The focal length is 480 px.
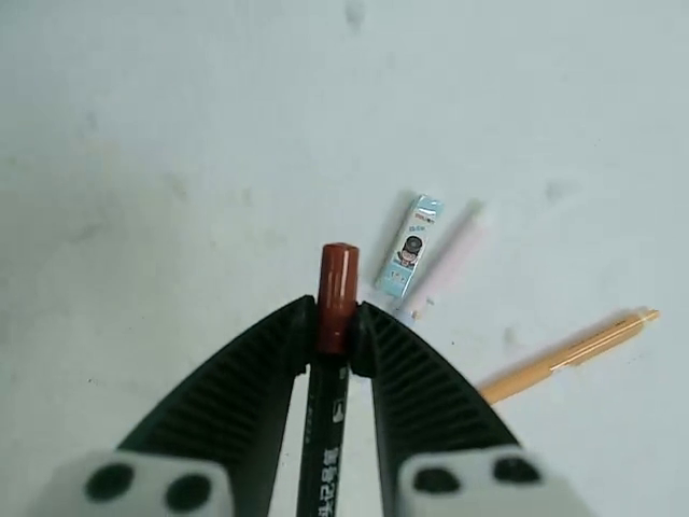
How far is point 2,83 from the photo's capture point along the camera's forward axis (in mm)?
275

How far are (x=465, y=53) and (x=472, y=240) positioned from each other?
0.373 ft

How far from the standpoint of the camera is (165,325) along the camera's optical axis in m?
0.284

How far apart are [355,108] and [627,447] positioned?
26.8cm

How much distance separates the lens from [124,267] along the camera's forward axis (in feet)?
0.927

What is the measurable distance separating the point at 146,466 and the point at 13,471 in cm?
27.9

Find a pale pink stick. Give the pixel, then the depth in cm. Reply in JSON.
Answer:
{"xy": [452, 253], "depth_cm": 29.2}

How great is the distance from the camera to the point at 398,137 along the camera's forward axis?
0.294m

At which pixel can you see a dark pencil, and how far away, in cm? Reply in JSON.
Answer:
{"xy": [325, 414], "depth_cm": 13.2}

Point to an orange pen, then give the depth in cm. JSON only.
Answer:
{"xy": [565, 357], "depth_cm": 29.9}

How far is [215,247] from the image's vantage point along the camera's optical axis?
286mm

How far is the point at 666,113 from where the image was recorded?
0.998 feet

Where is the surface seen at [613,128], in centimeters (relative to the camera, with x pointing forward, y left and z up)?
(30.2, -16.1, 8.1)

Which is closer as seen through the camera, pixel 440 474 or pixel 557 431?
pixel 440 474

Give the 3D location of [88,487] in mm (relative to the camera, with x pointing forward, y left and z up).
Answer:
(71, 39, -33)

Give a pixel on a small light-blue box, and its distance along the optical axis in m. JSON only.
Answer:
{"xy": [409, 246], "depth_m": 0.285}

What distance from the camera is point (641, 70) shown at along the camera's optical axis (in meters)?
0.303

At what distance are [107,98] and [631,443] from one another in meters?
0.377

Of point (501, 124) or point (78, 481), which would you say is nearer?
point (78, 481)

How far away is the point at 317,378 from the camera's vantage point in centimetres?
13.4
